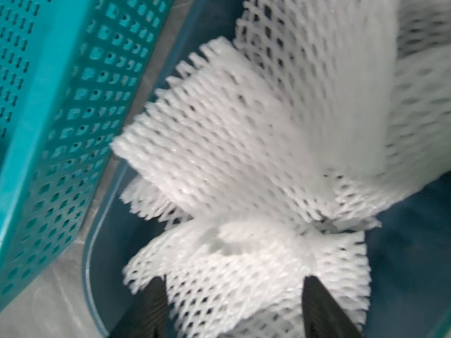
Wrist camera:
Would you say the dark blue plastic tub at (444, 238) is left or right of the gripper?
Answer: right
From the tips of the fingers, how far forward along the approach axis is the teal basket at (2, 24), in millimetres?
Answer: 191
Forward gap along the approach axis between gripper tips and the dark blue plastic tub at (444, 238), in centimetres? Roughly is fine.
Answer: 3
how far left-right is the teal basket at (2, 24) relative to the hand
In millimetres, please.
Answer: 207 to the left
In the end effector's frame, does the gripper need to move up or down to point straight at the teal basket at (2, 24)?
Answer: up
